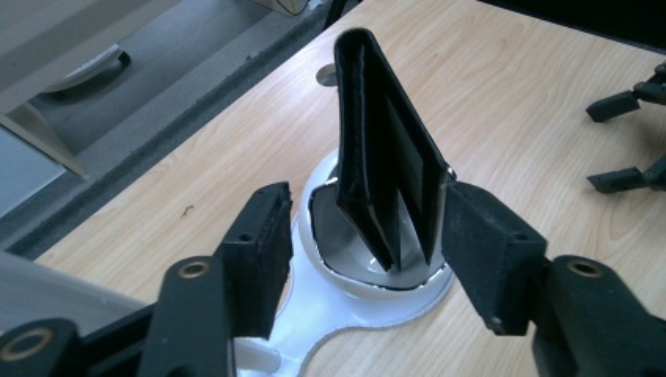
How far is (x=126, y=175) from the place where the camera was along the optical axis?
4.096 ft

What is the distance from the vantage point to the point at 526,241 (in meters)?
0.069

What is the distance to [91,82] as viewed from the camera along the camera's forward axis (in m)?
1.563

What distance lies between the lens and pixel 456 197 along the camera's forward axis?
9.3 centimetres

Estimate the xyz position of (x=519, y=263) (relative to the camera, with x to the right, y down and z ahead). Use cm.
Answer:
(3.9, 1.6, 7.1)

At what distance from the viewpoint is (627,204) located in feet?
1.066

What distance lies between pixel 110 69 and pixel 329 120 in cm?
161.7

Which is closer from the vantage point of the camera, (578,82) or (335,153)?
(335,153)

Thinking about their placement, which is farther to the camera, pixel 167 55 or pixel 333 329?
pixel 167 55

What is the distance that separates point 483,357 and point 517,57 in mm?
376

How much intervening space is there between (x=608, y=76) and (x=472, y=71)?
0.156 metres

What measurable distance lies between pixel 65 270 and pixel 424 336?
40.3 cm

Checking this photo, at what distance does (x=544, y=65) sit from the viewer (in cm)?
43.5

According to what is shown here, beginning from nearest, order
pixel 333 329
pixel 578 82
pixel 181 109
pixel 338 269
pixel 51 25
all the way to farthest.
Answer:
1. pixel 338 269
2. pixel 333 329
3. pixel 578 82
4. pixel 51 25
5. pixel 181 109

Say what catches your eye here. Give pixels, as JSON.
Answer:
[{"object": "black wallet", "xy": [388, 181]}]

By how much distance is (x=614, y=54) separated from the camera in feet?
1.393

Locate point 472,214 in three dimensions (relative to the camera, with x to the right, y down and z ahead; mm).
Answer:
(35, 6, 85)

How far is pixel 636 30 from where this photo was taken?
3.645 ft
